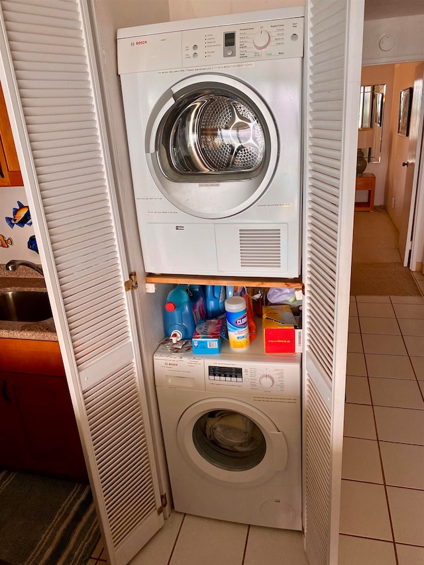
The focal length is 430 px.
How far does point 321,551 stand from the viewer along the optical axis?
1.46m

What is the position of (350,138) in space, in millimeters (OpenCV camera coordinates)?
(322, -335, 998)

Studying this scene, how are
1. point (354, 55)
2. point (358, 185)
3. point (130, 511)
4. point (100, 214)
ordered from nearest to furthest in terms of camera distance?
point (354, 55), point (100, 214), point (130, 511), point (358, 185)

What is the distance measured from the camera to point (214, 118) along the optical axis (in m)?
1.48

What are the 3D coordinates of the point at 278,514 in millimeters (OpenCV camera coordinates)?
(270, 944, 1739)

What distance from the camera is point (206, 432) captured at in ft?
6.02

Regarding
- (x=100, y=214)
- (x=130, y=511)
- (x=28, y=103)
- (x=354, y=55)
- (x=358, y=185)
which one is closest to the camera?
(x=354, y=55)

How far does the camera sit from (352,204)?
103 cm

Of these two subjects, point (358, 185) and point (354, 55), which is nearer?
point (354, 55)

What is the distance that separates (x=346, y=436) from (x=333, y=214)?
155 cm

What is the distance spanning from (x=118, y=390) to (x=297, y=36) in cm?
127

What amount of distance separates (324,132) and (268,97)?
25 cm

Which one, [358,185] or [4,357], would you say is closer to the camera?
[4,357]

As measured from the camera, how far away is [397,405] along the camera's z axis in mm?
2430

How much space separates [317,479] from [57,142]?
1.36 meters

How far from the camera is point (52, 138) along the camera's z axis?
119 cm

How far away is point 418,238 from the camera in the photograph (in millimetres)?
4062

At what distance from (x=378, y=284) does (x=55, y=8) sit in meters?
3.48

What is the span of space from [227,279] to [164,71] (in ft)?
2.35

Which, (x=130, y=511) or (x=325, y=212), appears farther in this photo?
(x=130, y=511)

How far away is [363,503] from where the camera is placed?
1886mm

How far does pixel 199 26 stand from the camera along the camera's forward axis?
1283 millimetres

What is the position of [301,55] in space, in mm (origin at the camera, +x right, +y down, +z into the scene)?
(255, -647, 1224)
